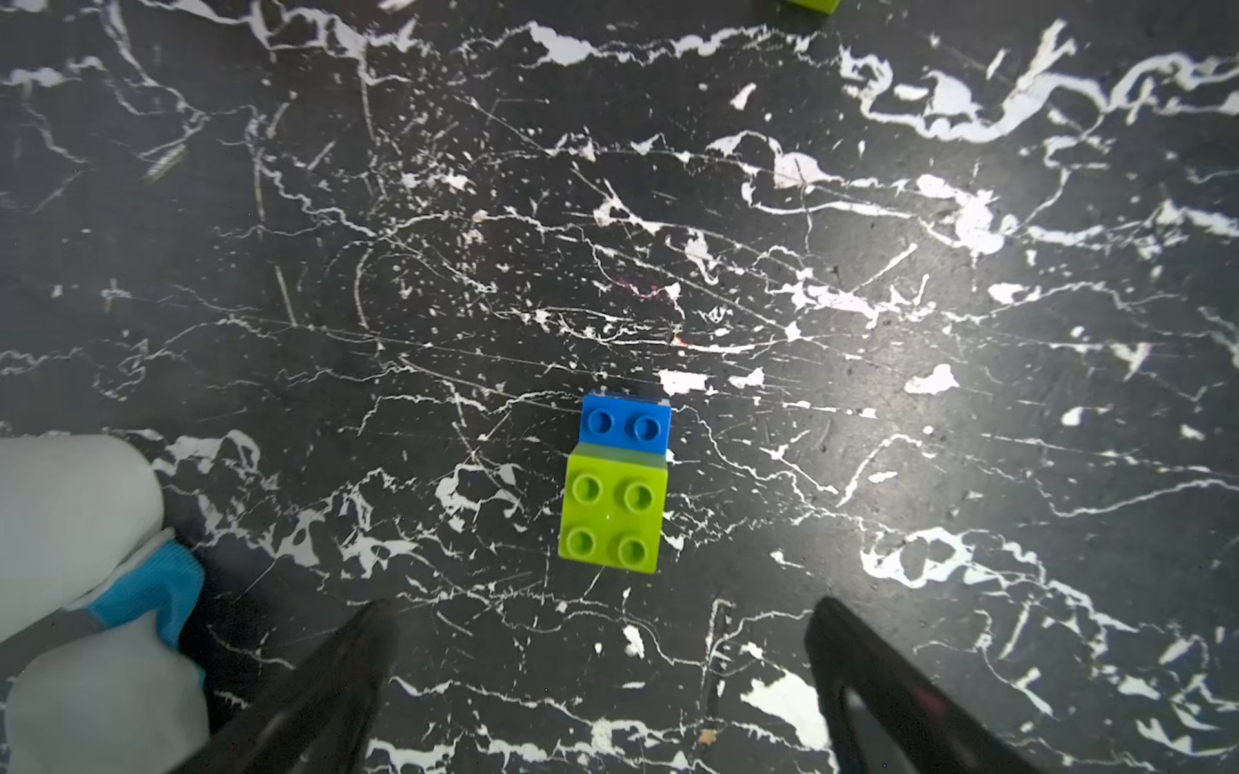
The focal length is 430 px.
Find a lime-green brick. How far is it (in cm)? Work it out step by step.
Location: (617, 479)
Edges: (564, 501), (662, 513)
Apparent size = sqrt((662 - 564)^2 + (513 - 501)^2) = 99 px
True size: about 3.1 cm
Distance = focal length * true size / apparent size = 430 * 3.1 / 99 = 13.5 cm
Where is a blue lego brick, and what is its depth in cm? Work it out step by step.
Location: (626, 423)
Edges: (582, 415), (669, 430)
Apparent size = sqrt((669 - 582)^2 + (430 - 415)^2) = 88 px
True size: about 3.1 cm
Distance = focal length * true size / apparent size = 430 * 3.1 / 88 = 15.1 cm
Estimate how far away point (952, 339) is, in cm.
17.4
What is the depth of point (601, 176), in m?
0.184
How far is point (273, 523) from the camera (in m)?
0.214
